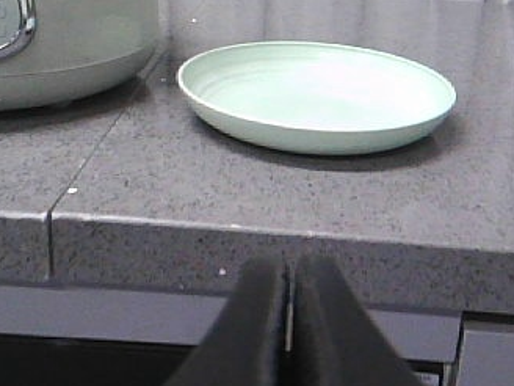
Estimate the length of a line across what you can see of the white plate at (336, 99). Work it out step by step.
Physical span ≈ 18.8 cm
Endpoints: (181, 88), (450, 108)
Span in pixels = √((450 − 181)² + (108 − 88)²) = 270 px
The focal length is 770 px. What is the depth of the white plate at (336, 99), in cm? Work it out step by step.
Distance = focal length × physical span ÷ span in pixels = 770 × 18.8 ÷ 270 = 53.6 cm
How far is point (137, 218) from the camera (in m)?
0.406
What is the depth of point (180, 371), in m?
0.084
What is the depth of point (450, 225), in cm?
42.3
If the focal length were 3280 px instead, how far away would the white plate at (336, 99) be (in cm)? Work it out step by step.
Distance = focal length × physical span ÷ span in pixels = 3280 × 18.8 ÷ 270 = 228.4 cm
